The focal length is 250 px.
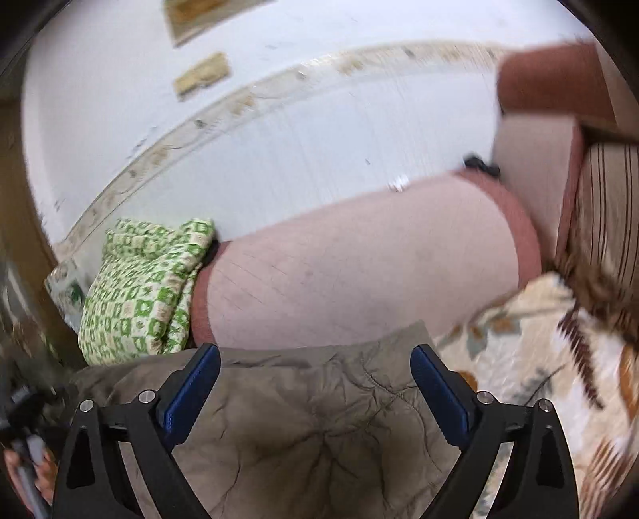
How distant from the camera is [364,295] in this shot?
0.432 metres

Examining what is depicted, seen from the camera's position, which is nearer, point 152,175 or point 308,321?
point 308,321

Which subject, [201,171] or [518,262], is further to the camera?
[201,171]

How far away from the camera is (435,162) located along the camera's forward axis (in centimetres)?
58.5

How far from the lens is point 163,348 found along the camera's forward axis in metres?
0.424

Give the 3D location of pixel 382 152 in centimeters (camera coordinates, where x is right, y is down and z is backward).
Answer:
(18.0, -32.9, -58.7)

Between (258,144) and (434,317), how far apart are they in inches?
23.59

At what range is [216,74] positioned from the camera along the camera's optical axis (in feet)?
1.578

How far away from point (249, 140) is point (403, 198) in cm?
43.2

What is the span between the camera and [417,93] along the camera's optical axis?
0.494 metres

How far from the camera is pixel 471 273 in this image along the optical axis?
40.1 cm

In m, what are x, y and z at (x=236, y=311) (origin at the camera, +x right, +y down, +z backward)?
(-0.161, 0.075, -0.478)

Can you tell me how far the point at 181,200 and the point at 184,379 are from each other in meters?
0.733

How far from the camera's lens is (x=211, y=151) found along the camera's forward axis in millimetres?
590

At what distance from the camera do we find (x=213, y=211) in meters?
0.674

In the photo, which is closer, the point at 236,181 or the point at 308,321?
the point at 308,321

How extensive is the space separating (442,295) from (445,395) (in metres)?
0.386

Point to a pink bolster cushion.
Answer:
[360,272]
